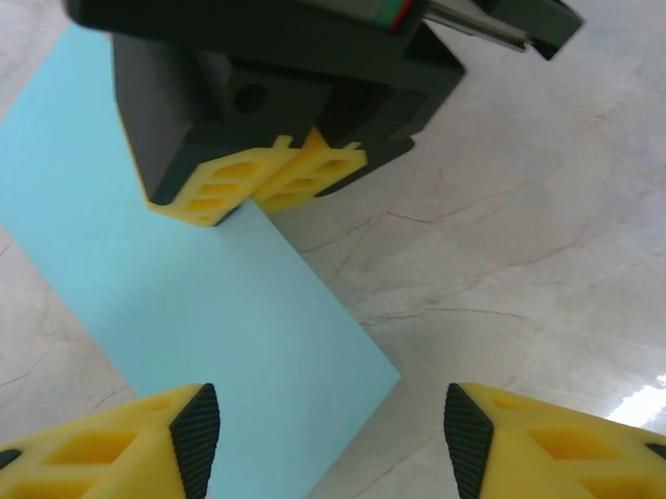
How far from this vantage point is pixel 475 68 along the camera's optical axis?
5.94 inches

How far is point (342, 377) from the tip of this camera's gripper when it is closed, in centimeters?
4.3

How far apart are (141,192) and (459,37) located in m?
0.134

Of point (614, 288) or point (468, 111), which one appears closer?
point (614, 288)

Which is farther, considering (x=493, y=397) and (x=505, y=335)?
(x=505, y=335)

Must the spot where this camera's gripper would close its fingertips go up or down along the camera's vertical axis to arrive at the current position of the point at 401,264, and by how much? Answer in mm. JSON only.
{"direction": "up", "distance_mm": 30}

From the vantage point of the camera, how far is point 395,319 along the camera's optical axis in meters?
0.142

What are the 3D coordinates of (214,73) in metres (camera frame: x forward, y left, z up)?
(0.070, 0.019, 0.031)

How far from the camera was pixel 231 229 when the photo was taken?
14.2 centimetres

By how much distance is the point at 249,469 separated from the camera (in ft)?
0.453

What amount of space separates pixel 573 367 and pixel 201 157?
12.5 centimetres

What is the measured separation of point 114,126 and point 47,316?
3.42 inches

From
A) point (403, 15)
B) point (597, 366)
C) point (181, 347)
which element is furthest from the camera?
point (181, 347)

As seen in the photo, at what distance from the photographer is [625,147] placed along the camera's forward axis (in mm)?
135

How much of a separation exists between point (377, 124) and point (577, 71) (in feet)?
0.336

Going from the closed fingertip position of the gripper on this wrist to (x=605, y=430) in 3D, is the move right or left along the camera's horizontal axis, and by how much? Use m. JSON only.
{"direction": "right", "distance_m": 0.045}

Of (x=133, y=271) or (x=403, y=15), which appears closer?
(x=403, y=15)

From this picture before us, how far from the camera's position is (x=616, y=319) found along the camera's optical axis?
0.127 m

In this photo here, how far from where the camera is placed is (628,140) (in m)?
0.135

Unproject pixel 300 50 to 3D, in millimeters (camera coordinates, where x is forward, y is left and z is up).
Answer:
(61, 4, 30)

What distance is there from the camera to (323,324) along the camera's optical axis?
137 mm

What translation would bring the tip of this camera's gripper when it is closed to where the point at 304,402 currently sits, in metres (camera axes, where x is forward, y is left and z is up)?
(0.044, 0.008, -0.016)

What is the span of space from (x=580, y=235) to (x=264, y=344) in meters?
0.111

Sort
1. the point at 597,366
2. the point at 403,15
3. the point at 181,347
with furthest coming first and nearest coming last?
1. the point at 181,347
2. the point at 597,366
3. the point at 403,15

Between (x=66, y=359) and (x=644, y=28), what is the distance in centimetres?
25.1

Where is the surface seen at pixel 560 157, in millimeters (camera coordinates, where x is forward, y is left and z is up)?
(139, -80, 32)

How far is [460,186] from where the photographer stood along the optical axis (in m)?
0.145
